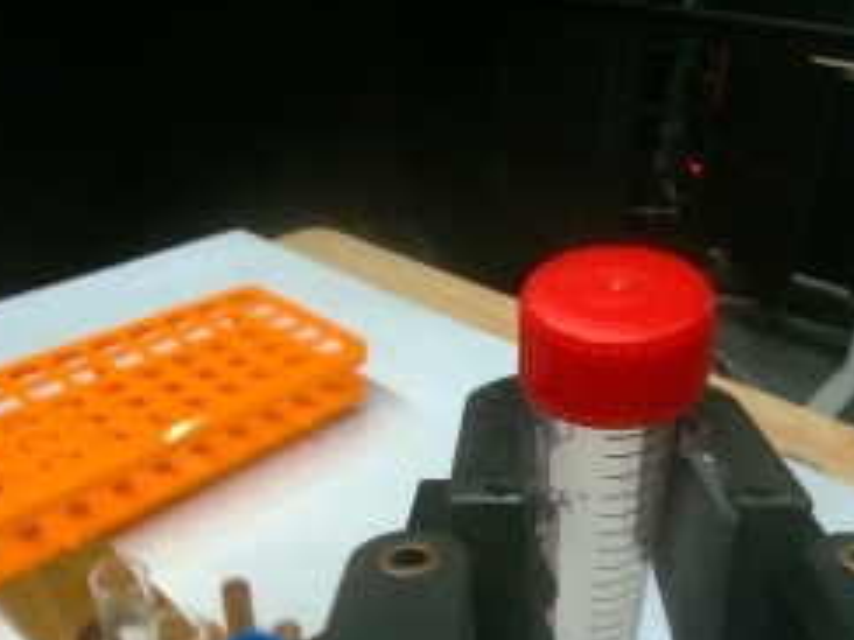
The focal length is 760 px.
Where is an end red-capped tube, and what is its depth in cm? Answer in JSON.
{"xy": [617, 320], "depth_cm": 6.7}
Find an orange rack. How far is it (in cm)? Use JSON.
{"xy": [22, 459], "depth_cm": 35.0}
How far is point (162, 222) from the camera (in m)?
1.31
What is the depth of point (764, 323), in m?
2.04
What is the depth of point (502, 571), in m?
0.07
